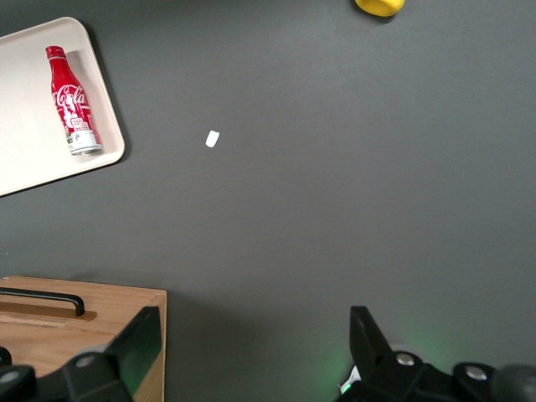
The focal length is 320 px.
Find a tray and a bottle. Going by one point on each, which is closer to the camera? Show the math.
Tray: pixel (25, 171), depth: about 62.3 cm
Bottle: pixel (70, 98), depth: about 56.2 cm
Depths: 56.2 < 62.3
Closer to the camera: bottle
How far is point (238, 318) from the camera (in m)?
0.65
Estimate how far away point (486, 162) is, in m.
0.59
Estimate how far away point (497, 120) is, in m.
0.58
